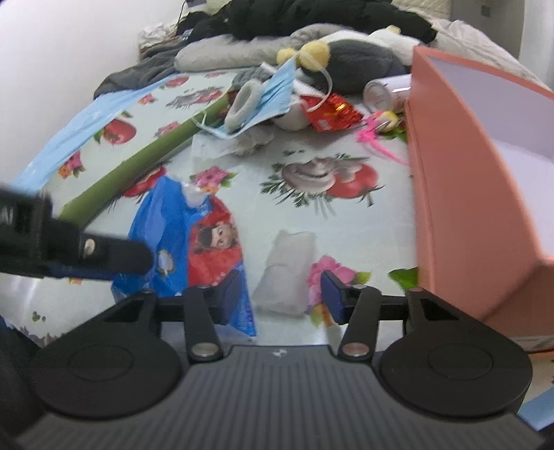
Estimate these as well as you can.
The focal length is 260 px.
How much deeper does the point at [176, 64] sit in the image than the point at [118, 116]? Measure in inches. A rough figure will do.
10 in.
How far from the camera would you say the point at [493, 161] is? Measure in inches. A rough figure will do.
3 in.
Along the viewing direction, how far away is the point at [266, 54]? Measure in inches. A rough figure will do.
22 in.
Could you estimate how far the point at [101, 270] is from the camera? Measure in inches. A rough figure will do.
4 in.
